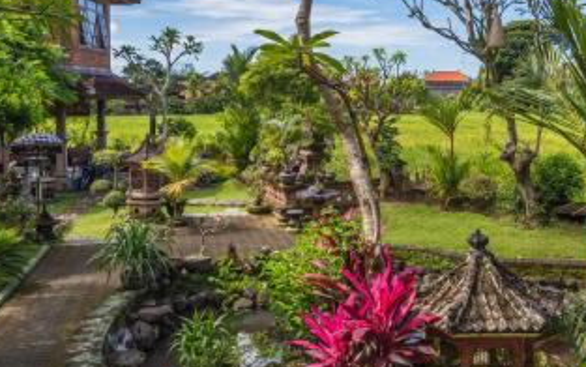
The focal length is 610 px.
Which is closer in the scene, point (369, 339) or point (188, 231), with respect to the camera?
point (369, 339)

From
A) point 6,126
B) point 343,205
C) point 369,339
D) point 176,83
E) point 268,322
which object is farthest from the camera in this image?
point 176,83

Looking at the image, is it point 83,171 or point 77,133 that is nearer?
point 83,171

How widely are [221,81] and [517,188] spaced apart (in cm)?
2427

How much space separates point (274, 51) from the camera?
367cm

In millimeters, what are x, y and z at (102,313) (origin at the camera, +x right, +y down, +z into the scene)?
(-2276, 1539, 7980)

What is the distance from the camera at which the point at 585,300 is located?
5.07 m

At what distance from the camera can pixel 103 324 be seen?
7597 millimetres

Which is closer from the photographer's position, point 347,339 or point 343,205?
point 347,339

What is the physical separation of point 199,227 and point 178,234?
2.35 ft

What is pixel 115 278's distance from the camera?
9.80 meters

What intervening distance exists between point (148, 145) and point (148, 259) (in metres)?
9.57

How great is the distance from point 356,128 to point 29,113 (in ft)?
32.6

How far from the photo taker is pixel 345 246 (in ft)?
17.7

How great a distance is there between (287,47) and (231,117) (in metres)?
19.7

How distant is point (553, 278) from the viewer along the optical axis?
30.1ft

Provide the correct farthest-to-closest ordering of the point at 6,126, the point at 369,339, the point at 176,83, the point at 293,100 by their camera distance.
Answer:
1. the point at 176,83
2. the point at 293,100
3. the point at 6,126
4. the point at 369,339

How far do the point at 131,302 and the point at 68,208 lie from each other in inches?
354

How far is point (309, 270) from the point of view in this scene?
5314 mm

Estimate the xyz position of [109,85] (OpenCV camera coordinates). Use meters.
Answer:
(-6.02, -3.34, 20.80)

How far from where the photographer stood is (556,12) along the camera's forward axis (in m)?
3.58

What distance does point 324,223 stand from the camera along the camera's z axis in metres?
6.45

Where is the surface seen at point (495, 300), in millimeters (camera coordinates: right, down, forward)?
(1348, 769, 4005)
